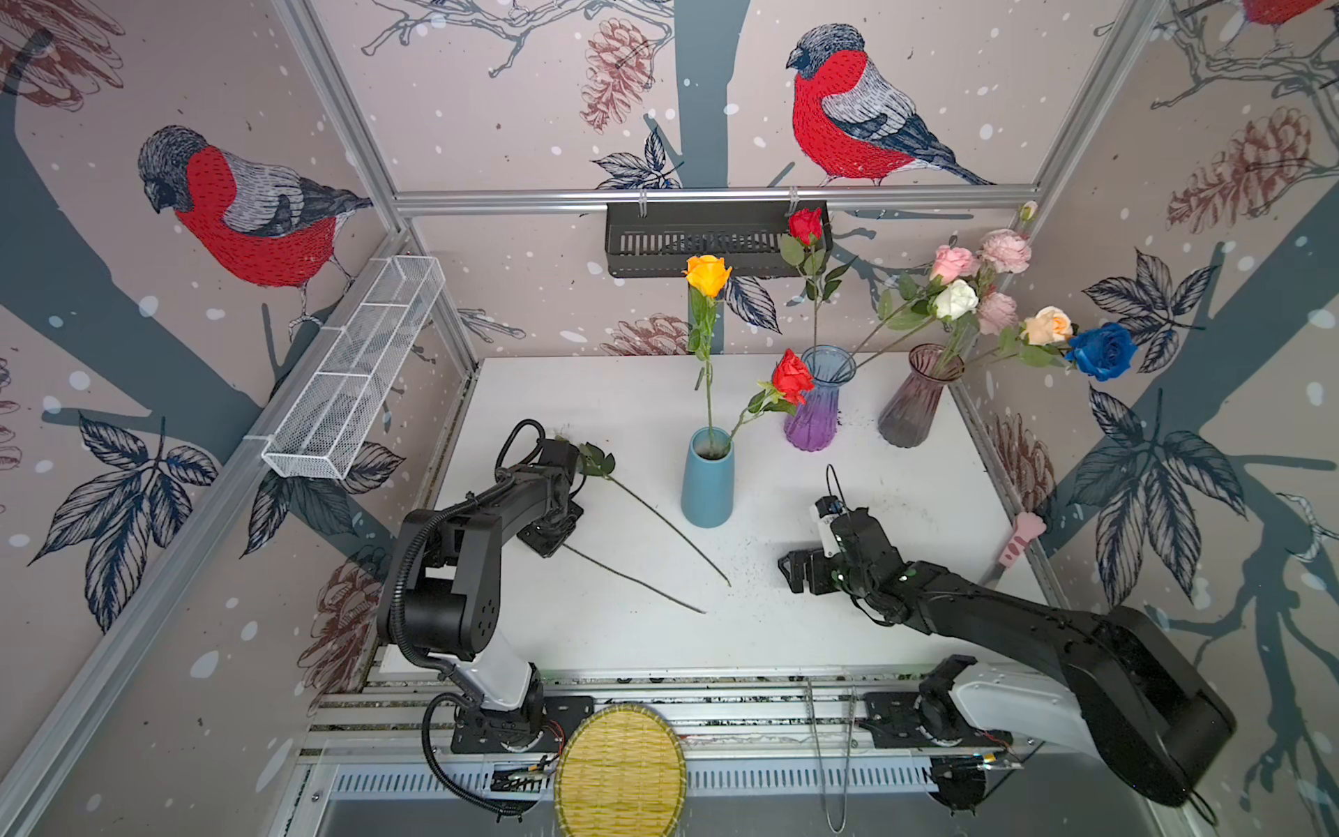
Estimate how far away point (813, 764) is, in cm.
71.4
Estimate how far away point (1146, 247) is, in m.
0.74
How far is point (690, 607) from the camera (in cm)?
85.5
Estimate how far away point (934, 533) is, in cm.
95.0
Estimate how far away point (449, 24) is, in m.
0.78
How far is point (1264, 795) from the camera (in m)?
0.60
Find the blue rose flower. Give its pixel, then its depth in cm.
(1104, 352), 64.2 cm
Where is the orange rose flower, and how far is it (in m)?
(705, 275), 0.733 m
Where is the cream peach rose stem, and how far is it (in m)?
(1039, 339), 0.690 m
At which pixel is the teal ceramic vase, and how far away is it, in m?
(708, 484), 0.853 m
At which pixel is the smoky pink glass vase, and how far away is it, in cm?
(907, 414), 101.4 cm
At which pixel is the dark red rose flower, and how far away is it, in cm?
(803, 246), 87.0 cm
